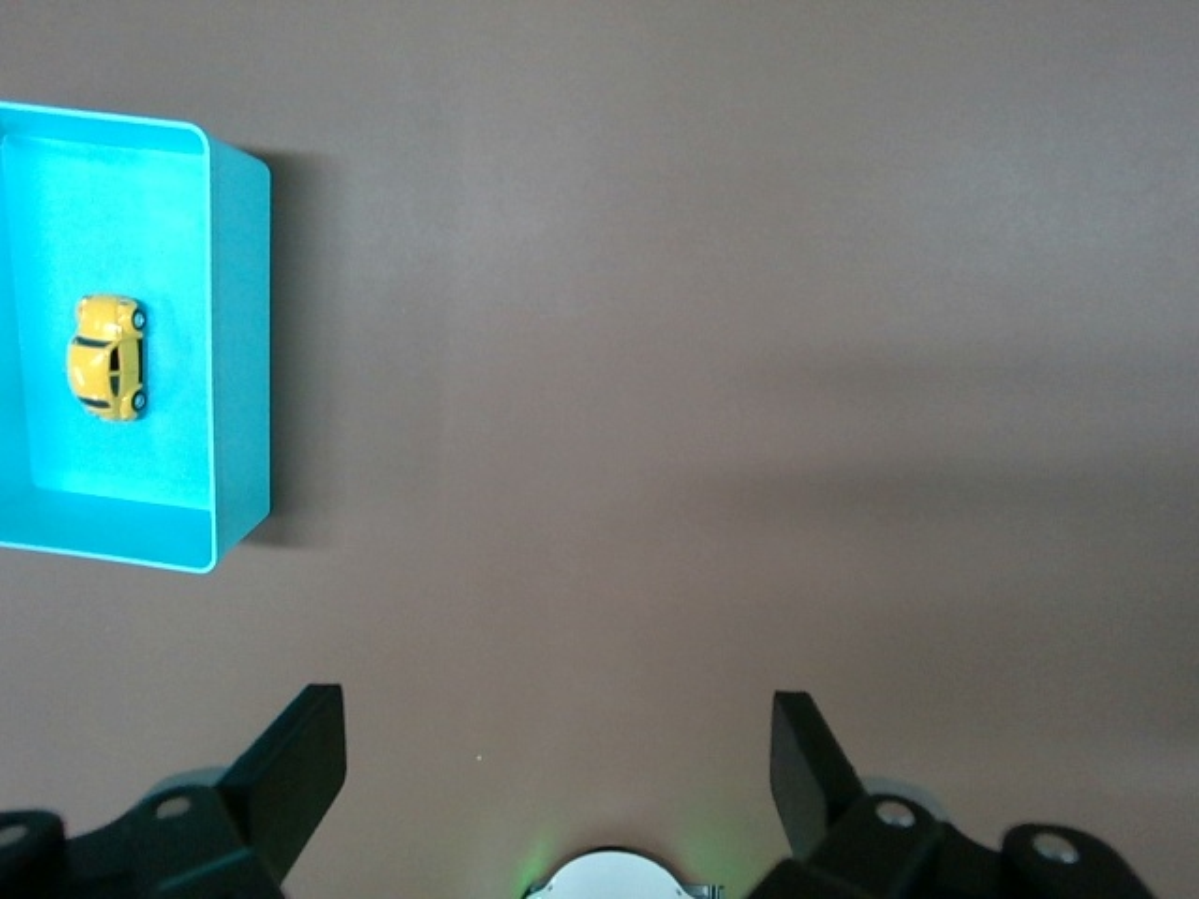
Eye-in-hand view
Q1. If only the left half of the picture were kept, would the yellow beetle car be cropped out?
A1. No.

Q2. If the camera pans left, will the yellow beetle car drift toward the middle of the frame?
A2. Yes.

